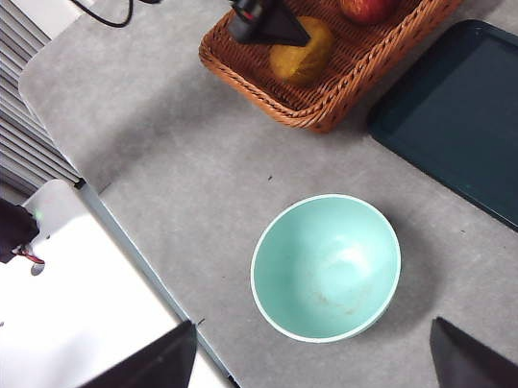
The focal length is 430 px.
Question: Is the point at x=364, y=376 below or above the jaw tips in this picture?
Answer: below

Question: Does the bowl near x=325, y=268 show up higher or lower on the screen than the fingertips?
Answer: higher

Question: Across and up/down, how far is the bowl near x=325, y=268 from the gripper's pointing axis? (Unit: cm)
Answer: right 1.0 / down 10.0

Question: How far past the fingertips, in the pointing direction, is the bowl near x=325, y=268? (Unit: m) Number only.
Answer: 0.242

